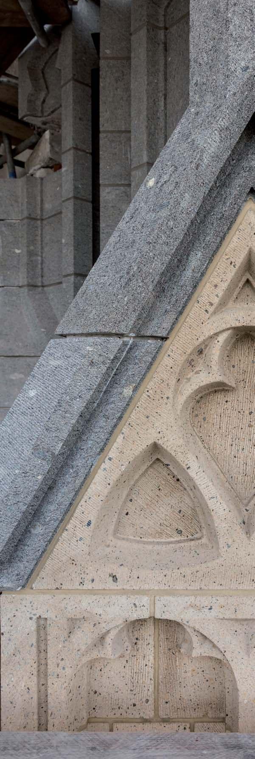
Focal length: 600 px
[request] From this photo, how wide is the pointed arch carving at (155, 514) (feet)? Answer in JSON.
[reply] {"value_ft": 1.1}
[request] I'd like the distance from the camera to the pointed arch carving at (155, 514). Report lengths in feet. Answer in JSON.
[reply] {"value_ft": 5.5}
